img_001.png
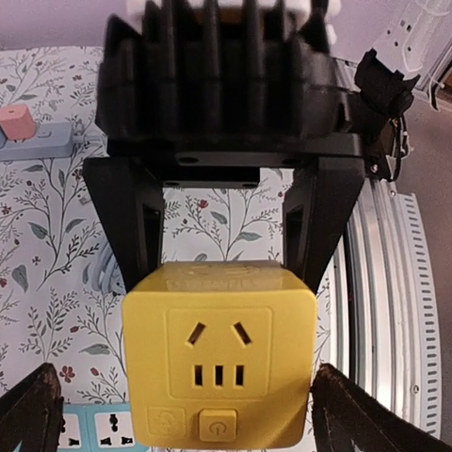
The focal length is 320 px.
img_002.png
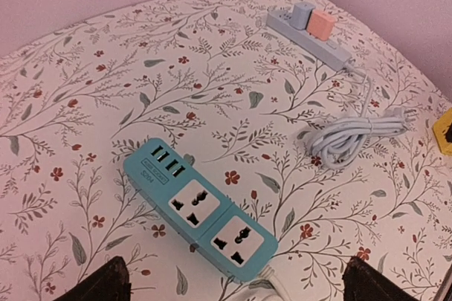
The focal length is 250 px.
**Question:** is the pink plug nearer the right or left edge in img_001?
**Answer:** left

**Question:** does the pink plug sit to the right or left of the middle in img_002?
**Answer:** right

